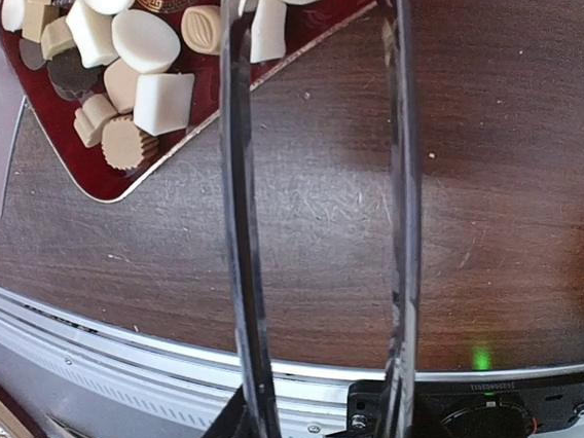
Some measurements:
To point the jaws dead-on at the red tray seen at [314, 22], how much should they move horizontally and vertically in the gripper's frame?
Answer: In the gripper's frame, pointing the fingers straight at the red tray seen at [314, 22] calls for a shift of 0.005 metres to the left and 0.102 metres up.
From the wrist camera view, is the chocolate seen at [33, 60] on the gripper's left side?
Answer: yes
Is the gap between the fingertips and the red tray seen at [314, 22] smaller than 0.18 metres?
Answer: yes
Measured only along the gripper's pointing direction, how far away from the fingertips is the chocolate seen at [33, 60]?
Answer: 0.105 metres more.
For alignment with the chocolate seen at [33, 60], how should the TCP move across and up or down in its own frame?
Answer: You'd move 0.173 metres to the left and 0.105 metres up.
